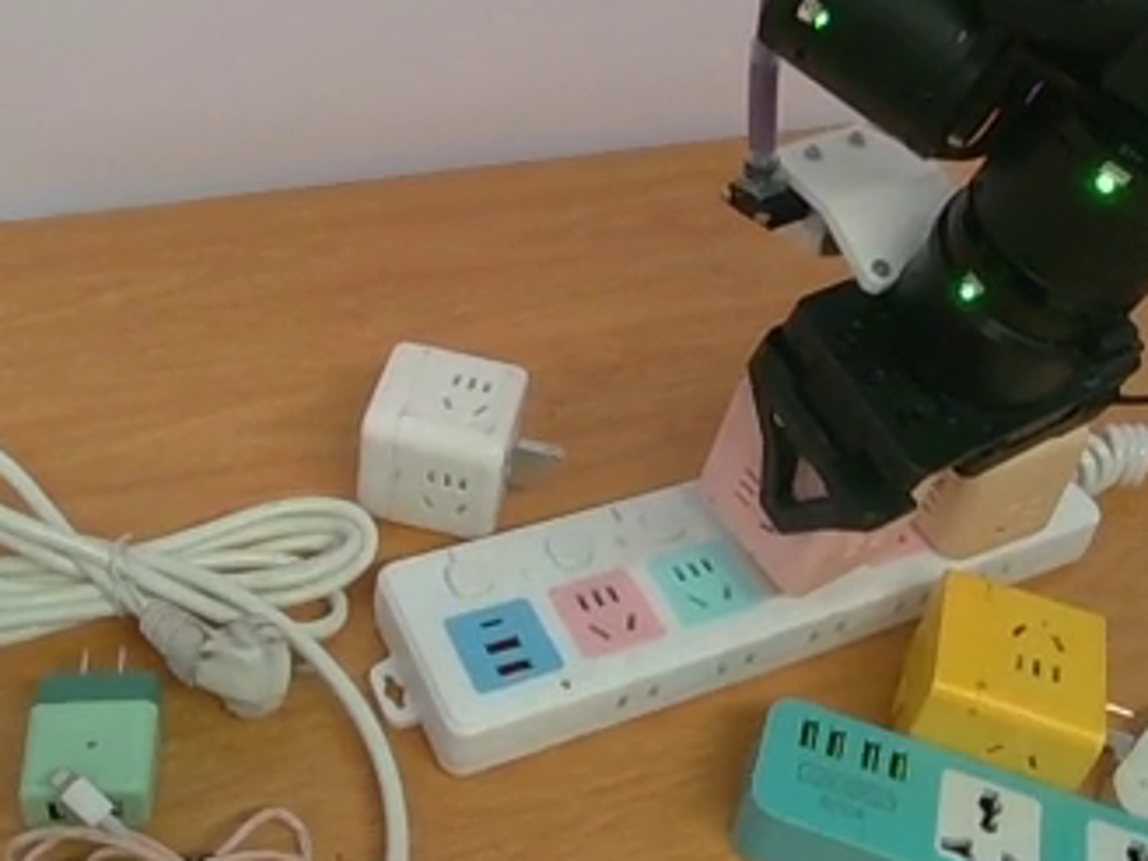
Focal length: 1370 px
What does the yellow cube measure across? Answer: 6.4 cm.
